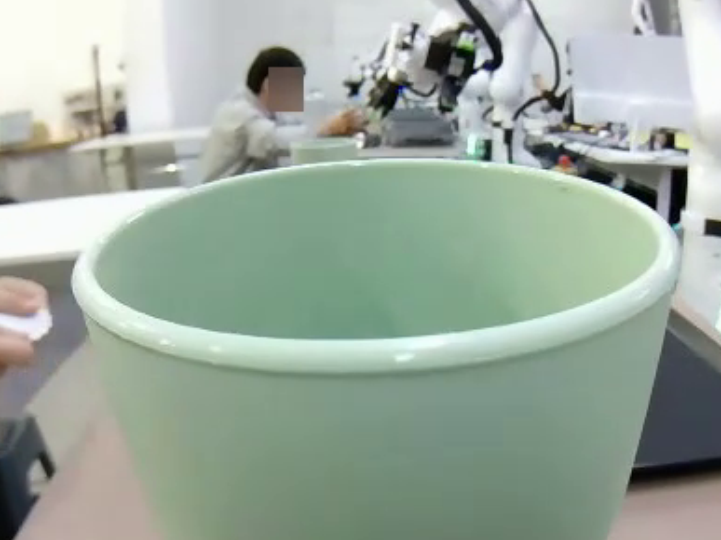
the surface at column 341, row 151 depth estimate: 85 in
3D dist the surface at column 155, row 297 to the surface at column 604, row 155: 96 in
depth to the surface at column 604, row 155: 91 in
camera-to-surface at column 699, row 41 distance: 33 in
the surface at column 574, row 15 observed depth: 199 in
the surface at column 714, row 308 depth value: 36 in
the surface at column 155, row 297 depth estimate: 4 in
viewer distance to the surface at column 515, row 246: 5 in
